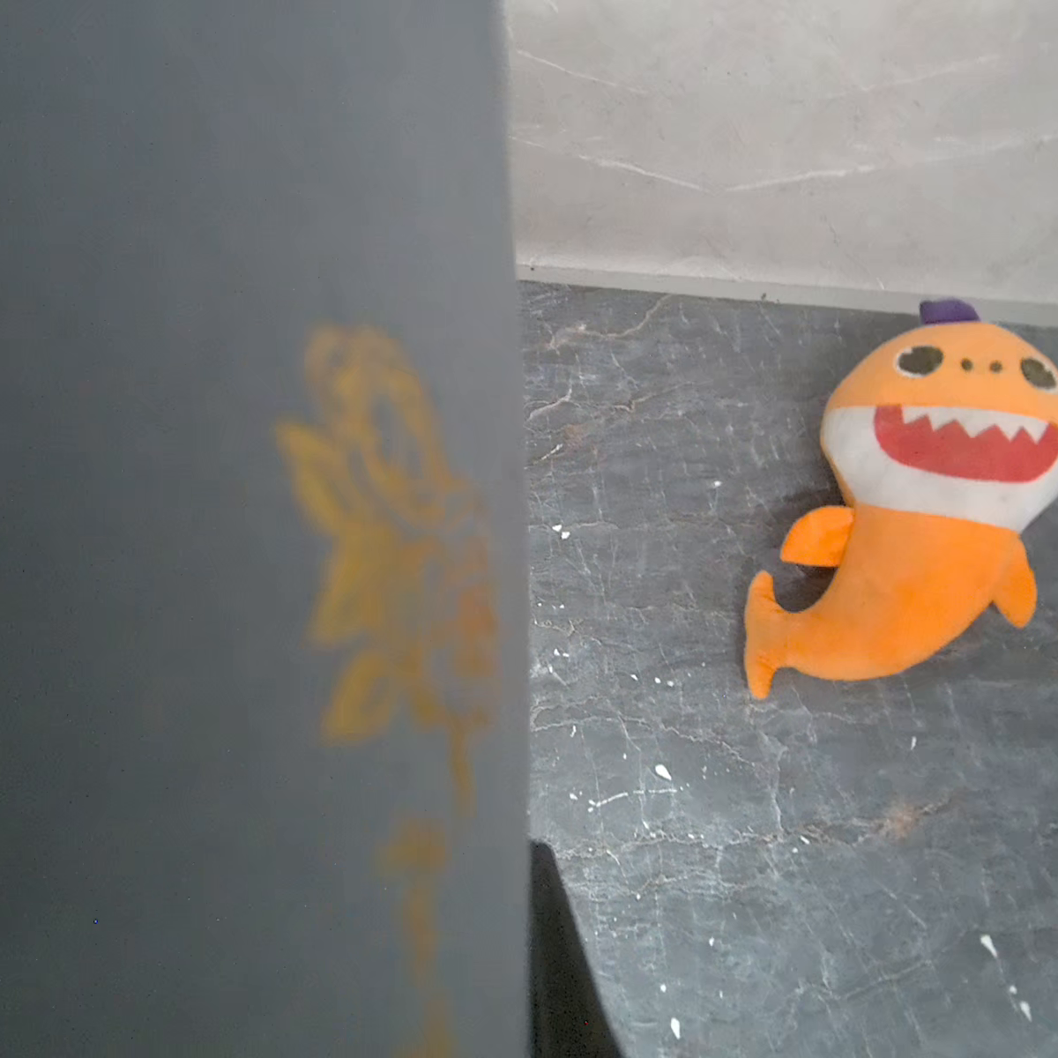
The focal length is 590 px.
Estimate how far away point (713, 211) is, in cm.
45.0
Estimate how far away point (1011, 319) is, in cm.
45.6
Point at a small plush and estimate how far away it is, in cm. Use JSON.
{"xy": [949, 420], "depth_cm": 30.7}
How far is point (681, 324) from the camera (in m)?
0.461
